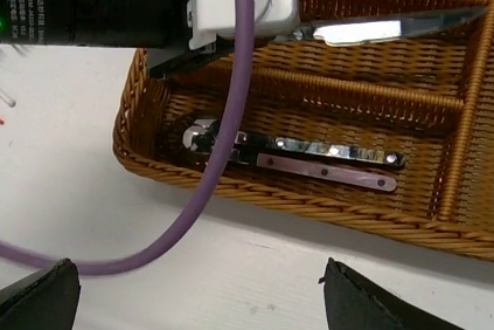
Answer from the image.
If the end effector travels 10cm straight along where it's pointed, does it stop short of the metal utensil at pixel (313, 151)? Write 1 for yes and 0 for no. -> 1
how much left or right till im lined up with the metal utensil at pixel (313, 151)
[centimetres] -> Right: 8cm
